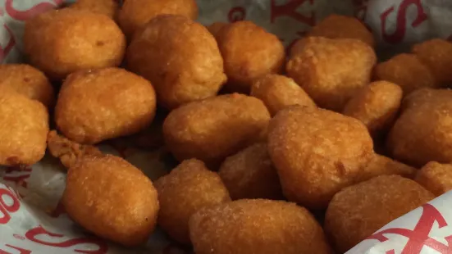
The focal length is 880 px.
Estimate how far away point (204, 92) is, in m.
0.322
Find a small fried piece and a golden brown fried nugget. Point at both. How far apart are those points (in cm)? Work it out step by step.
Small fried piece: at (317, 153), depth ≈ 27.4 cm
Golden brown fried nugget: at (215, 127), depth ≈ 30.1 cm
Difference in the image plane ≈ 3.3 cm
Depth difference = 30.1 - 27.4 = 2.7 cm
Straight-line distance = sqrt(difference in the image plane^2 + depth difference^2) = sqrt(3.3^2 + 2.7^2) = 4.3 cm
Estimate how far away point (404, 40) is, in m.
0.353
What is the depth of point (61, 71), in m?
0.322
